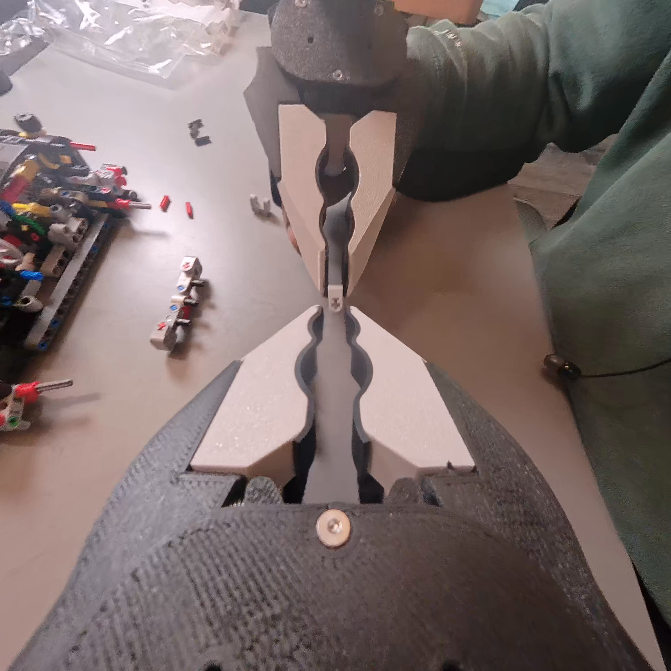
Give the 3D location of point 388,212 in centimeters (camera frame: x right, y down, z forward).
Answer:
(5.3, -12.2, 28.0)

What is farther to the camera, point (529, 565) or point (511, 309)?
point (511, 309)

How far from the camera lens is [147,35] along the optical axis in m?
0.350

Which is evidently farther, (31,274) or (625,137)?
(625,137)

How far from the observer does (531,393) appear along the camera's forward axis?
20.7 cm

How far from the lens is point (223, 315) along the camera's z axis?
20.7 cm

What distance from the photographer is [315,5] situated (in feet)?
0.481

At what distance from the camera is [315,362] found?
0.378 feet

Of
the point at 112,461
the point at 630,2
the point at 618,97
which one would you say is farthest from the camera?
the point at 618,97

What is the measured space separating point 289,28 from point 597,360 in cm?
27.3

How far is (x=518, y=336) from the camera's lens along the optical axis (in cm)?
22.9

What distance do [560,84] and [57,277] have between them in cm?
44.5

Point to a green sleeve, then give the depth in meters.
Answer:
(544, 91), 0.259 meters

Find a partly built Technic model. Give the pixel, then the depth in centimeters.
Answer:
(54, 217), 20.0 centimeters

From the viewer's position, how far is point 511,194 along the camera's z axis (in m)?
0.316

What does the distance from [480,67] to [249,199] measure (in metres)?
0.229

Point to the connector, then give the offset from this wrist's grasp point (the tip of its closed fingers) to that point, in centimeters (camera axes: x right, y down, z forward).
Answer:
(336, 297), offset (0.0, -0.7, 0.2)

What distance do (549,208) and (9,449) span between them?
6.697 feet

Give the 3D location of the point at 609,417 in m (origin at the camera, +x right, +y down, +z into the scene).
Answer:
(0.176, 0.053, 0.181)

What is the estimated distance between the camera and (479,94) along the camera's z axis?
0.250 m
